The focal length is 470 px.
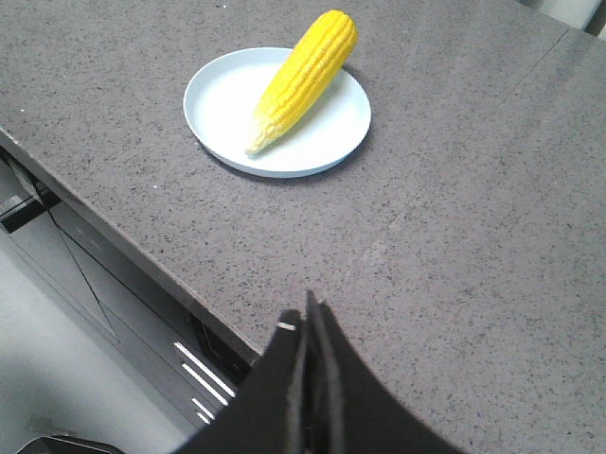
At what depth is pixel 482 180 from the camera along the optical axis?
1.488 feet

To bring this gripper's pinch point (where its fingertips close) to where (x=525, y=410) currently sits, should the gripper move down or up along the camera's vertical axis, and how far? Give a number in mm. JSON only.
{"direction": "down", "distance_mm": 102}

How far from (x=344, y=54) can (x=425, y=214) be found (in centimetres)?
18.3

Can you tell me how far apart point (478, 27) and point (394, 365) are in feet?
1.608

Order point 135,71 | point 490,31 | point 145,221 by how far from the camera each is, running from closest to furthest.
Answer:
point 145,221 < point 135,71 < point 490,31

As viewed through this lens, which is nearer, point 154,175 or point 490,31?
point 154,175

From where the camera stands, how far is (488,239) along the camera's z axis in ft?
1.348

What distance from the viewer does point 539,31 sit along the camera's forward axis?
25.00 inches

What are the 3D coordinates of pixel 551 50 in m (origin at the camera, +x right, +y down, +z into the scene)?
(0.325, -0.214, 0.608)

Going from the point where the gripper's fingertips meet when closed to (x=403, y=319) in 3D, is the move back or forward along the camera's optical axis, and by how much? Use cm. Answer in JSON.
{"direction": "forward", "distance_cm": 24.0}

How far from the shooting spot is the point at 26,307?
1.224m

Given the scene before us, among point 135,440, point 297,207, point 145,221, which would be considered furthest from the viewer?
point 135,440

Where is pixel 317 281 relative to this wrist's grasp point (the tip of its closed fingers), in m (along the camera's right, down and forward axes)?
(0.011, 0.020, 0.253)

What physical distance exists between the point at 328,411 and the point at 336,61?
1.428 feet

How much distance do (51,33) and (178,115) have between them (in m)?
0.198

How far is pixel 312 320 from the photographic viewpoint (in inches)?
4.16

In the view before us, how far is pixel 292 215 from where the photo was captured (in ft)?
1.334

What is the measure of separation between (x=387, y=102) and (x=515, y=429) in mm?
336

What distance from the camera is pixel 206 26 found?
22.27 inches

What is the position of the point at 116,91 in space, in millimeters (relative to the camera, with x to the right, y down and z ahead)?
(-187, -128, 481)

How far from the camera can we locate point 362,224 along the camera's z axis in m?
0.408

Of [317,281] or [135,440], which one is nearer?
[317,281]

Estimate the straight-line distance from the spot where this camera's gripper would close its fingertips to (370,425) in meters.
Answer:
0.050

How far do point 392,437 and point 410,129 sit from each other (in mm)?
455

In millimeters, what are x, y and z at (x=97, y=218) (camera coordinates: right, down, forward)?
(-171, 2, 394)

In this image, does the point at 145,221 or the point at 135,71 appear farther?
the point at 135,71

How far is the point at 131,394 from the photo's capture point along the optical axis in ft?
3.662
